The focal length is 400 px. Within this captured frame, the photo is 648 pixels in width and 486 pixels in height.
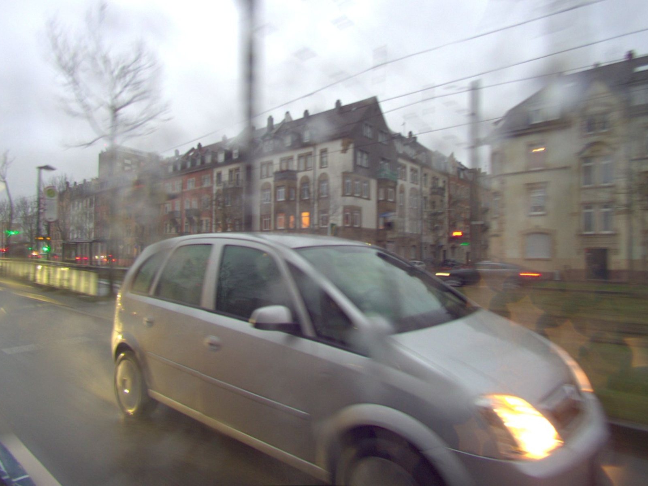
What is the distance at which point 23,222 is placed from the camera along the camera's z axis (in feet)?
169

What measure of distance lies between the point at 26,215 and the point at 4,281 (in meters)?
41.5

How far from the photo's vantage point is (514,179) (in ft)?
114

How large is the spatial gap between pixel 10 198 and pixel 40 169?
6.68 m

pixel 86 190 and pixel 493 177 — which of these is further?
pixel 86 190

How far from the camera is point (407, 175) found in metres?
56.3

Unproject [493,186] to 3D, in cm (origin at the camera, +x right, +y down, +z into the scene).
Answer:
(1505, -487, 3652)

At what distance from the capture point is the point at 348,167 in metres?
46.2

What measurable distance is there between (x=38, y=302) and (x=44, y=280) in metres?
2.36

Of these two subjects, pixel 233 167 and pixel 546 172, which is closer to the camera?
pixel 546 172

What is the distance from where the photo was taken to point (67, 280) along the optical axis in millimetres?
12608

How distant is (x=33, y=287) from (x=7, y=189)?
8.21 m

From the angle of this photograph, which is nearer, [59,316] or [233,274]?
[233,274]

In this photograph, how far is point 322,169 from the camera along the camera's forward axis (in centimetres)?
4810

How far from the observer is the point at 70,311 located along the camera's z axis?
9.78 m

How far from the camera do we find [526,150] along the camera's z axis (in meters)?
34.2

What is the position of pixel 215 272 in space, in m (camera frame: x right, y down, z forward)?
(-0.92, 0.24, 3.41)

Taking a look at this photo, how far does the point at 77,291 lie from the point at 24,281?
17.8ft

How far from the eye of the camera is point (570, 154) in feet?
105

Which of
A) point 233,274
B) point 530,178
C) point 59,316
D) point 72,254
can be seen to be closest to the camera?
point 233,274

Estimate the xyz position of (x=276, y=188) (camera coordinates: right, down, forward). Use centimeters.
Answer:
(-608, -679, 5172)

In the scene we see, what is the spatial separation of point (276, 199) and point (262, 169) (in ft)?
20.2

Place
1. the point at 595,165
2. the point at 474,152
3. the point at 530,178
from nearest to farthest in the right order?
the point at 474,152
the point at 595,165
the point at 530,178
